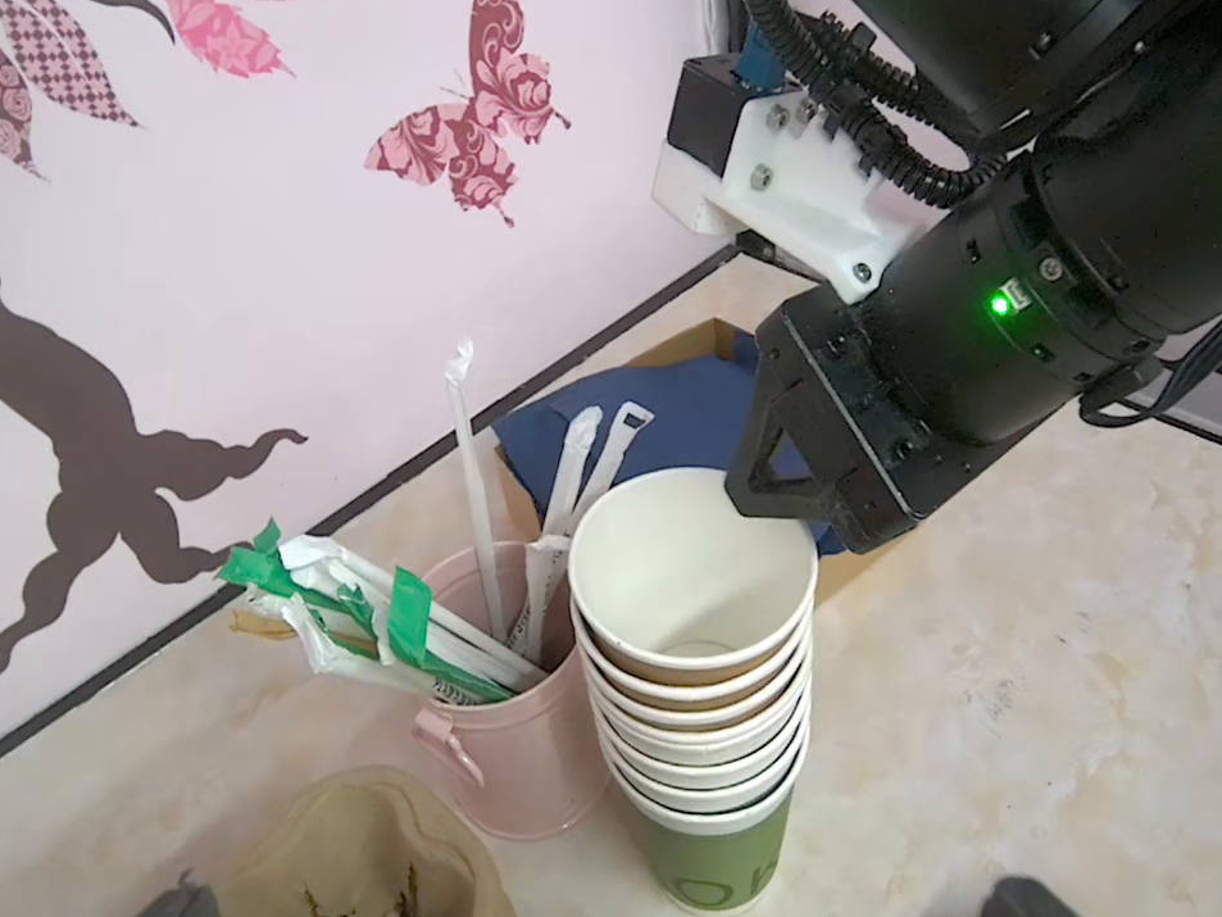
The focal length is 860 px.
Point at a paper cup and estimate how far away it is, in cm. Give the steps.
Pixel: (691, 576)
Endpoints: (569, 577), (816, 577)
Apparent span = 816 - 569 = 247 px
Physical span ≈ 9.1 cm
Distance = focal length * physical span / apparent span = 860 * 9.1 / 247 = 31.7 cm
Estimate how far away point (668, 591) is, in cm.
32.7
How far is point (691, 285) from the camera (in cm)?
88.1
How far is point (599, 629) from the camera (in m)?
0.30
